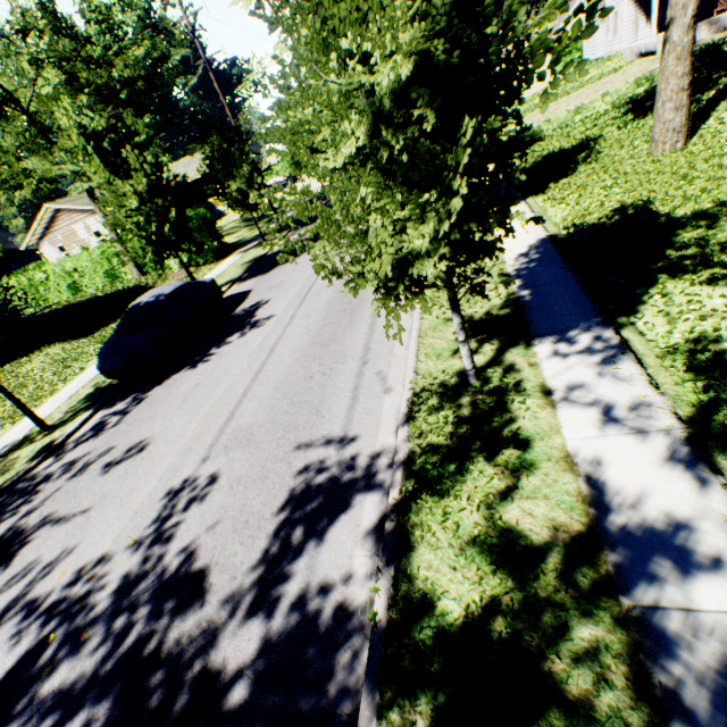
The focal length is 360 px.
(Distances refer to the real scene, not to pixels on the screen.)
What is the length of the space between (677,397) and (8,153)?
2513cm

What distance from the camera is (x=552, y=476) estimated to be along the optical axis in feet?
13.0

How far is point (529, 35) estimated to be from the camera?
11.7 feet

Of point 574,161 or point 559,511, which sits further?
point 574,161

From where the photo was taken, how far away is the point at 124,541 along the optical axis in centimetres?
552

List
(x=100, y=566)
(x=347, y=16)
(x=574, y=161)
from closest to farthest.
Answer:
1. (x=347, y=16)
2. (x=100, y=566)
3. (x=574, y=161)

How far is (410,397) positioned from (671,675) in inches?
155

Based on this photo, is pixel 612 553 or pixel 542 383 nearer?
pixel 612 553

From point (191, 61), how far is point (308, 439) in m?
90.8

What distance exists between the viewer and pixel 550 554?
11.0 feet

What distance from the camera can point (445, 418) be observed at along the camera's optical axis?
5.14 metres

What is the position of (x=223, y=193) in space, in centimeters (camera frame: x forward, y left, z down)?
(1986, 766, -928)

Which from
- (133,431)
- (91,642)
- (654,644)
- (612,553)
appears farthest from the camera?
(133,431)

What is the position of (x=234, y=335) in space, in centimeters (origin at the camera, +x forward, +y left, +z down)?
(1106, 392, -85)

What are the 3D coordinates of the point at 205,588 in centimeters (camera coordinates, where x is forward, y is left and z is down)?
(441, 192, 274)

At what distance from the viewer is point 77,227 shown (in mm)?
33281

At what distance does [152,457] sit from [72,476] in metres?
2.04

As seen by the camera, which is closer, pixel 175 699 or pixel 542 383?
pixel 175 699

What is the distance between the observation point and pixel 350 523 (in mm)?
4484

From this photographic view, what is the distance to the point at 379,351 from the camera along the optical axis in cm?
750

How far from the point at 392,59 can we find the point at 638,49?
3500cm

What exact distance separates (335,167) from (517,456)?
4.06 m

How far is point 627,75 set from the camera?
2150cm
